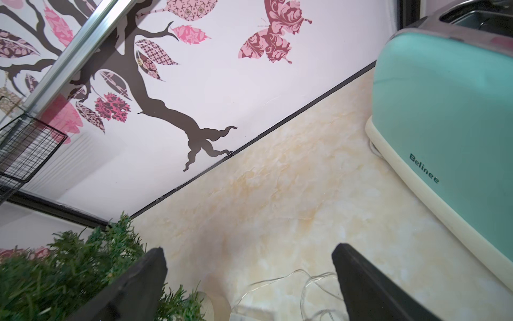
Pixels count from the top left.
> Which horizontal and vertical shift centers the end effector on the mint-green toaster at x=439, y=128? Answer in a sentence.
Depth aside, aligning with the mint-green toaster at x=439, y=128 needs a move of 19.8 cm right and 2.6 cm up.
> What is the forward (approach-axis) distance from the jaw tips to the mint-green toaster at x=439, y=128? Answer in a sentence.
The along-axis distance from the fingertips to the mint-green toaster at x=439, y=128 works out to 12.0 cm.
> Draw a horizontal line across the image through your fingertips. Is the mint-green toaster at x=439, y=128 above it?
Yes.
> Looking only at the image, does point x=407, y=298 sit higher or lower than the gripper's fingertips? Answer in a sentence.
In the image, point x=407, y=298 appears lower than the gripper's fingertips.
